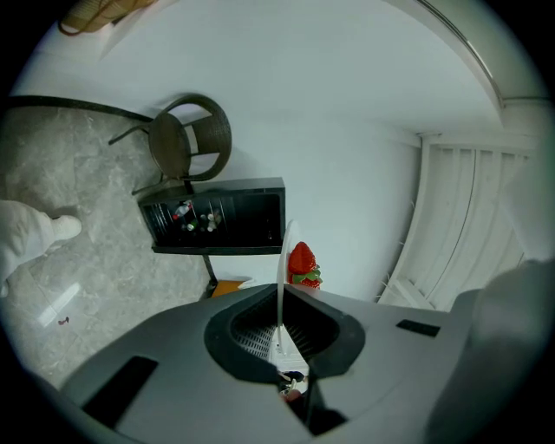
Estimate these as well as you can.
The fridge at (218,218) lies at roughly 102 cm from the camera.
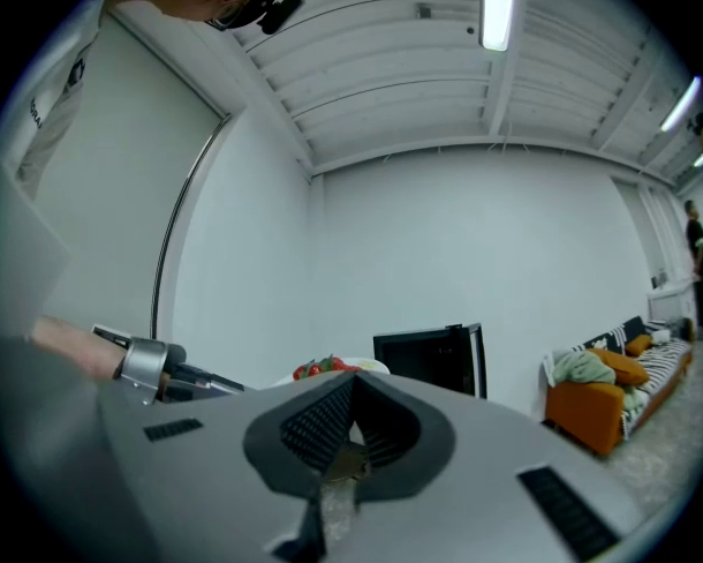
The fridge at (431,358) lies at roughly 73 cm from the camera.
